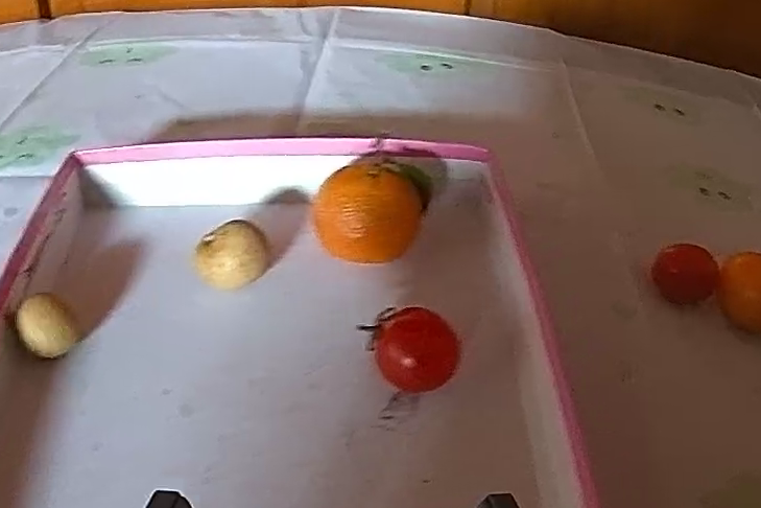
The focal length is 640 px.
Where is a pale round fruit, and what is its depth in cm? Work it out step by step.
Pixel: (233, 255)
Endpoints: (197, 273), (265, 239)
Size in the image = sqrt((265 - 197)**2 + (273 - 239)**2) = 76 px
Real size ~ 2.8 cm
Depth = focal length * real size / size in the image = 640 * 2.8 / 76 = 23.6 cm
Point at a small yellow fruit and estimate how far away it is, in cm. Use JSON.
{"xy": [48, 330], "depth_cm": 21.4}
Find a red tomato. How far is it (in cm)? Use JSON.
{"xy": [686, 270], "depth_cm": 24.6}
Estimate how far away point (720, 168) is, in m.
0.335
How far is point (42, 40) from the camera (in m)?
0.434
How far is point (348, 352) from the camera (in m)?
0.226
